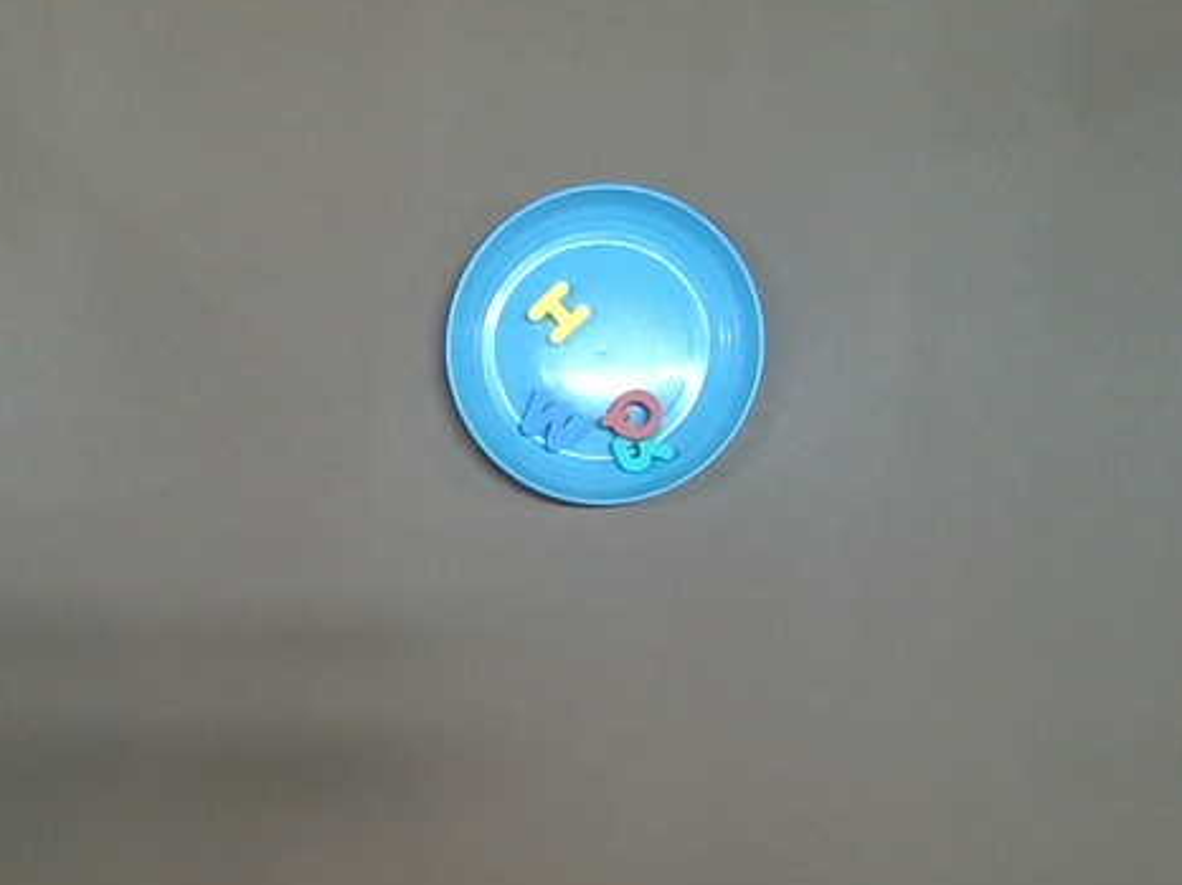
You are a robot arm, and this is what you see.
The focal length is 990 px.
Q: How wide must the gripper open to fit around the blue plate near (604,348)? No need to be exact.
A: approximately 20 centimeters
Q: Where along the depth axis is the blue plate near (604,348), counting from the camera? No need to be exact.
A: approximately 63 centimeters
